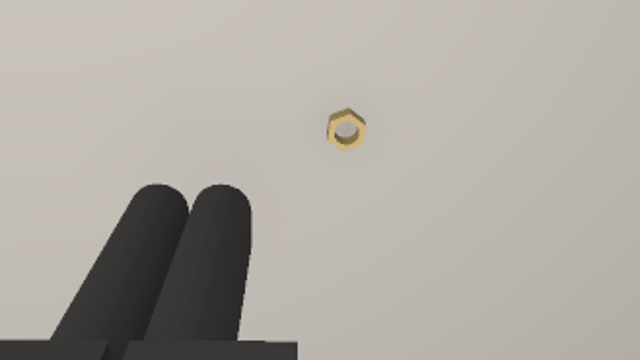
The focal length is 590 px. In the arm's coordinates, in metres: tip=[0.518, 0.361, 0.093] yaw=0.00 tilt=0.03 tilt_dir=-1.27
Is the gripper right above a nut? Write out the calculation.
Nut: pixel (347, 141)
Going straight down, the gripper lands at: (211, 166)
Error right in the picture ≈ 0.038 m
Error up in the picture ≈ 0.009 m
Picture right, in the arm's axes = (cos(yaw), sin(yaw)) = (cos(0.00), sin(0.00)) = (1.000, 0.000)
Picture up, in the arm's axes = (-sin(yaw), cos(yaw)) = (0.000, 1.000)
Move = error right × picture right + error up × picture up = 0.038 × (1.000, 0.000) + 0.009 × (0.000, 1.000) = (0.038, 0.009) m
Target = tip + move = (0.518, 0.361) + (0.038, 0.009) = (0.556, 0.370) m
Length of the move = √(0.038² + 0.009²) = 0.039 m
Lined up (within 0.02 m)? 0.039 ≥ 0.02, so no
